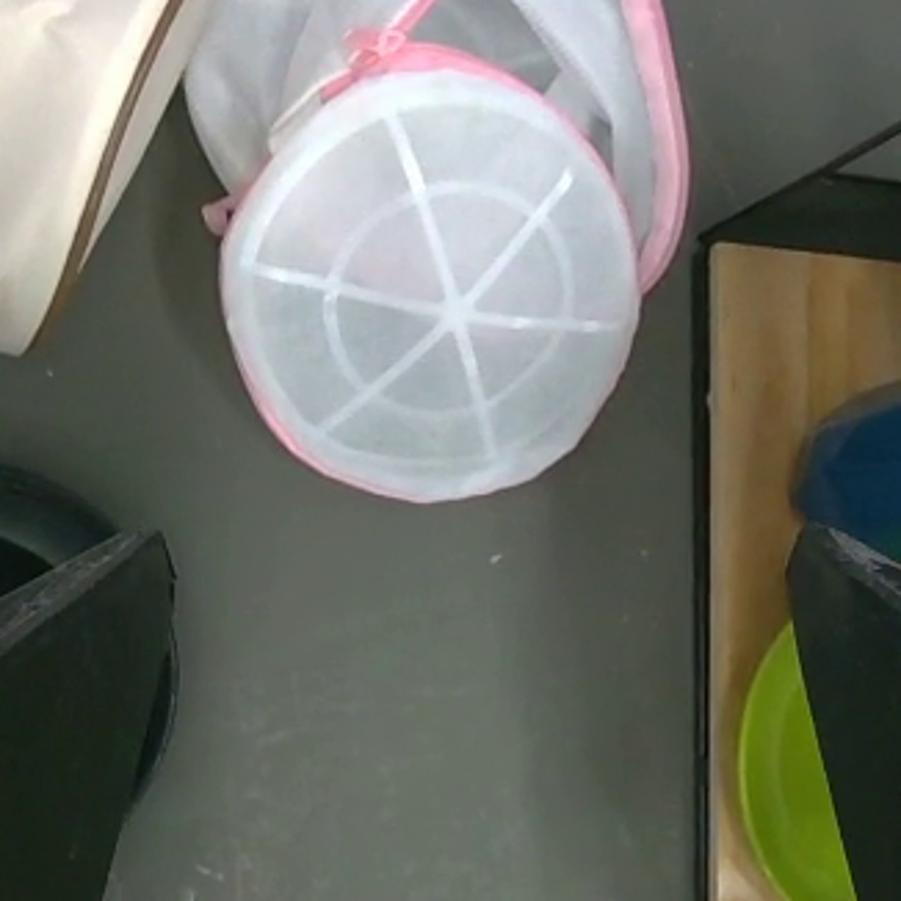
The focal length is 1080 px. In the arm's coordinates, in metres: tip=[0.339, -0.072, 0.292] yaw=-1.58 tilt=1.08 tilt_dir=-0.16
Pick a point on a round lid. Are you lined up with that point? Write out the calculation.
Round lid: pixel (432, 252)
Going straight down, the gripper lands at: (297, 599)
Gap right in the picture ≈ 0.037 m
Gap up in the picture ≈ 0.114 m
Picture right, in the arm's axes = (cos(yaw), sin(yaw)) = (cos(-1.58), sin(-1.58)) = (-0.009, -1.000)
Picture up, in the arm's axes = (-sin(yaw), cos(yaw)) = (1.000, -0.009)
Move = gap right · picture right + gap up · picture up = 0.037 · (-0.009, -1.000) + 0.114 · (1.000, -0.009) = (0.114, -0.038) m
Target = tip + move = (0.339, -0.072) + (0.114, -0.038) = (0.453, -0.110) m
Distance to move = √(0.114² + (-0.038)²) = 0.120 m
Lined up (within 0.02 m)? 0.120 ≥ 0.02, so no
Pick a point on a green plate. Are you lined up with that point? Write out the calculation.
Green plate: pixel (789, 805)
Going straight down, the gripper lands at: (297, 599)
Gap right in the picture ≈ 0.192 m
Gap up in the picture ≈ -0.080 m
Picture right, in the arm's axes = (cos(yaw), sin(yaw)) = (cos(-1.58), sin(-1.58)) = (-0.009, -1.000)
Picture up, in the arm's axes = (-sin(yaw), cos(yaw)) = (1.000, -0.009)
Move = gap right · picture right + gap up · picture up = 0.192 · (-0.009, -1.000) + (-0.080) · (1.000, -0.009) = (-0.082, -0.191) m
Target = tip + move = (0.339, -0.072) + (-0.082, -0.191) = (0.257, -0.263) m
Distance to move = √((-0.082)² + (-0.191)²) = 0.208 m
Lined up (within 0.02 m)? 0.208 ≥ 0.02, so no
